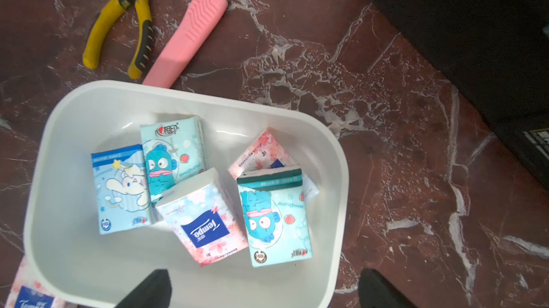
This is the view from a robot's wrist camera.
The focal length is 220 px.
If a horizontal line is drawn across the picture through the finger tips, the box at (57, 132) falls above it.
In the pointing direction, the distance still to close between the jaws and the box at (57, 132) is 10.4 centimetres.
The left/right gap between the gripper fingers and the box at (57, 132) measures 17.0 centimetres to the left.
